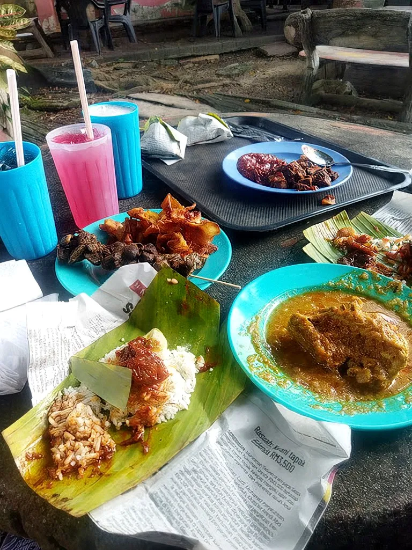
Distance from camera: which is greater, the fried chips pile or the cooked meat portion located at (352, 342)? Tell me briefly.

The fried chips pile, I'd say.

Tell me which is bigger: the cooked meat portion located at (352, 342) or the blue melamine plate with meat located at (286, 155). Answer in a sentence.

I'd go with the blue melamine plate with meat.

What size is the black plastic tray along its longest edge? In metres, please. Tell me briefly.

around 0.381 m

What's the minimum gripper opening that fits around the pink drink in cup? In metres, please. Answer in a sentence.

I'd estimate 0.068 m.

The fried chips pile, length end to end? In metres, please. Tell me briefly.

Best guess, 0.138 m.

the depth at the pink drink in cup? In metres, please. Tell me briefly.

0.639 m, roughly.

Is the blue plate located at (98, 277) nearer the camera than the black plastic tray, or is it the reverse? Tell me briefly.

The blue plate.

